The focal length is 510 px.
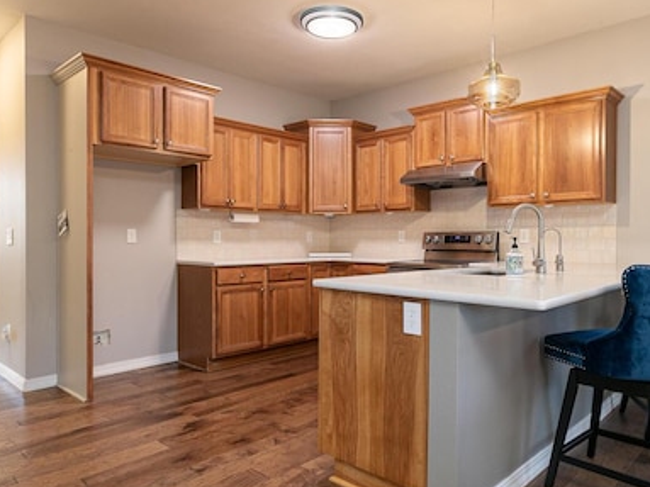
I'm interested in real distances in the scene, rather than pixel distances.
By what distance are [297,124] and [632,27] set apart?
10.2 ft

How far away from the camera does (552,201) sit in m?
3.95

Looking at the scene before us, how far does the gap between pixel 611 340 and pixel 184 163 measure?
364cm

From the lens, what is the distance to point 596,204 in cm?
395

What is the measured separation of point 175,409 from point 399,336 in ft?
6.42

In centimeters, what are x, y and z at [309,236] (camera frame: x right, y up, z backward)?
(-17, 8, -593)

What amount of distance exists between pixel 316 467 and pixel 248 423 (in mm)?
741

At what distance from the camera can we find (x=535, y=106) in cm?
402

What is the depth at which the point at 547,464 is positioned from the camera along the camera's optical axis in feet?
8.08

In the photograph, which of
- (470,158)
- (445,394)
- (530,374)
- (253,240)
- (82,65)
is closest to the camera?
(445,394)

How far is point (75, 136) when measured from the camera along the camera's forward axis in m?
3.76

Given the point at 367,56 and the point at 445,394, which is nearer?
the point at 445,394

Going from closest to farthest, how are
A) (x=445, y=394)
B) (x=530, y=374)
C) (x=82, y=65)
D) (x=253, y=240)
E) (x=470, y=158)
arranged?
(x=445, y=394) < (x=530, y=374) < (x=82, y=65) < (x=470, y=158) < (x=253, y=240)

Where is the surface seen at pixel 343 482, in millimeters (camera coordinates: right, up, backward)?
(89, -1089, -2346)

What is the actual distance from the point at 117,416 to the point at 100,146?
1854mm

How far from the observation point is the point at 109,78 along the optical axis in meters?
3.68

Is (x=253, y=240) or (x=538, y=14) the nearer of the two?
(x=538, y=14)

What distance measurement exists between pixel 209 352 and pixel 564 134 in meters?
3.32

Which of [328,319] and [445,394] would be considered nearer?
[445,394]

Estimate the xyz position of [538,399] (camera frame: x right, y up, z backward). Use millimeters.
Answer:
(1027, -747, -2426)

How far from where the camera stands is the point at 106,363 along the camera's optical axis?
14.0 ft

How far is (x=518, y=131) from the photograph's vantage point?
13.6ft

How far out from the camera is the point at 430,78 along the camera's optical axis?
5.14 metres
